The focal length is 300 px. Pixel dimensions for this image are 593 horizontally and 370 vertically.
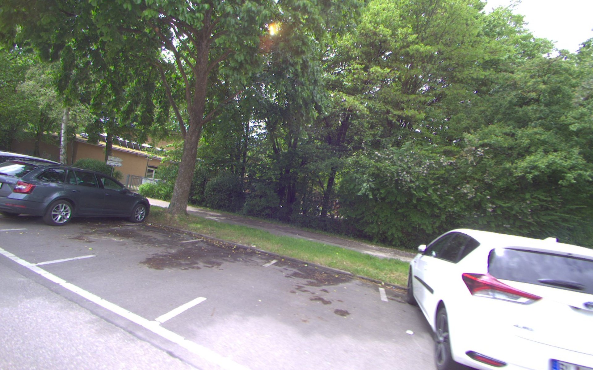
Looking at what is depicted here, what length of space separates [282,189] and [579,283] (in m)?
19.2

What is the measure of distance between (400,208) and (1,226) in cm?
1230

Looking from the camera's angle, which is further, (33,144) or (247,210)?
(33,144)

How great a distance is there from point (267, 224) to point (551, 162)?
1073cm

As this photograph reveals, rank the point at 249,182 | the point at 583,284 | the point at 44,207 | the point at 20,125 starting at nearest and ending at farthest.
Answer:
the point at 583,284
the point at 44,207
the point at 249,182
the point at 20,125

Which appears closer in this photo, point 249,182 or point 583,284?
point 583,284

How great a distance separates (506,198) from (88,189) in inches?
522

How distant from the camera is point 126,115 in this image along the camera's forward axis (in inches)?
570

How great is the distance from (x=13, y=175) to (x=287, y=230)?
8908 millimetres

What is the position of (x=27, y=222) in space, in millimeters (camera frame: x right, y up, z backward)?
(-6583, -685, -7405)

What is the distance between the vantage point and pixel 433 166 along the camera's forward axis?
11456 millimetres

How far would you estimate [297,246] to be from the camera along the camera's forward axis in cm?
886

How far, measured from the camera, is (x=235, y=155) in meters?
25.5

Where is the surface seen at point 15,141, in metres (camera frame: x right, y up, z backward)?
(-33.50, 5.89, -36.18)

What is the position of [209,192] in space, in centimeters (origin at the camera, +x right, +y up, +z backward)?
(-534, 2, -1850)

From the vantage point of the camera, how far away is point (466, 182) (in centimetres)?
1139

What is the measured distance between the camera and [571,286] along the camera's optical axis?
2.36 m

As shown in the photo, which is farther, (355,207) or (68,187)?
(355,207)

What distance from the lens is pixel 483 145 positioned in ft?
35.6

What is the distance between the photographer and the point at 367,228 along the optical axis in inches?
539

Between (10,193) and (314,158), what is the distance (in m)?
12.3

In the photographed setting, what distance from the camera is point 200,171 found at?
64.0 ft

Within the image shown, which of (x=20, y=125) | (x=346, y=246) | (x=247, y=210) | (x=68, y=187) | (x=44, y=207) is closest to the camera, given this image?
(x=44, y=207)
